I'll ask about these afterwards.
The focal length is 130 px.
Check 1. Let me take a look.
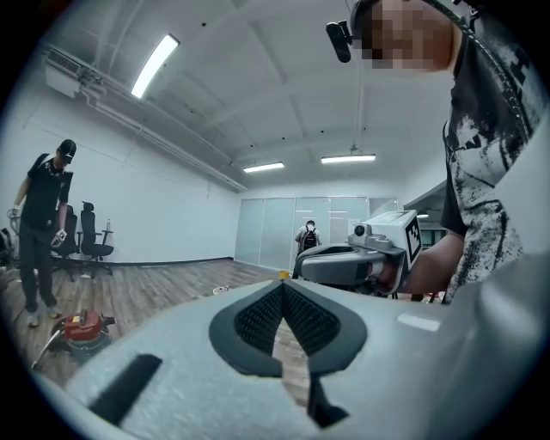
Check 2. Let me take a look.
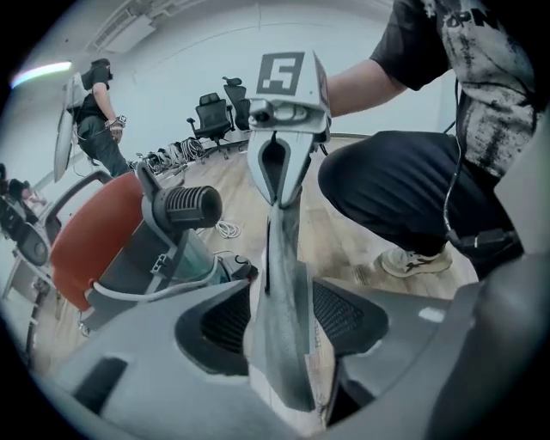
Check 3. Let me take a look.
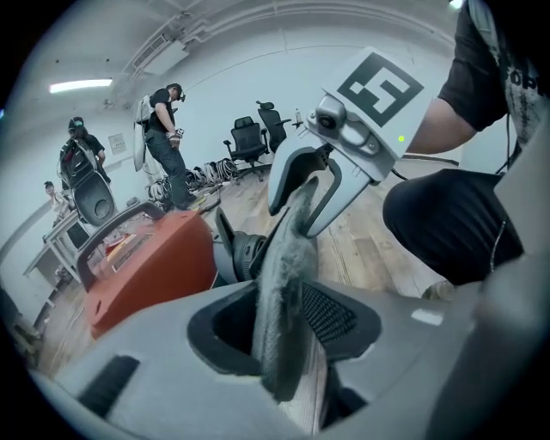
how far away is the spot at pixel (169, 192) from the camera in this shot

7.8 feet.

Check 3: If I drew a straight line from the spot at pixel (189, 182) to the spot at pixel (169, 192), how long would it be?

2.1 feet.

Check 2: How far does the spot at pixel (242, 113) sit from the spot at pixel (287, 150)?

6.6 feet.

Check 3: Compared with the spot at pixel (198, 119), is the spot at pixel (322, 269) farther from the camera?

No.

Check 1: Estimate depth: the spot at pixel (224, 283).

7.9 feet.

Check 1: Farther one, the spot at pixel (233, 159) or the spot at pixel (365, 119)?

The spot at pixel (233, 159).

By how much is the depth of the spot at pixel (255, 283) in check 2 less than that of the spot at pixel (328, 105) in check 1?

5.8 feet.

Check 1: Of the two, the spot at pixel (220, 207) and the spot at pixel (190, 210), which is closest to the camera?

The spot at pixel (190, 210).

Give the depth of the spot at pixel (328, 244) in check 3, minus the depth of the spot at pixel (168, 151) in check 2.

-4.3 feet.

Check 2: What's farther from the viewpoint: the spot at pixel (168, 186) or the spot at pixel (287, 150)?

The spot at pixel (168, 186).

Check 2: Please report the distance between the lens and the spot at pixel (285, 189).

0.5 feet.

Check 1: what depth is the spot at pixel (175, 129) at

7.8 feet.

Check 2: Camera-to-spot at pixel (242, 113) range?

4.9 feet.

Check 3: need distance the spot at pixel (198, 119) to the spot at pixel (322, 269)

10.8 feet.

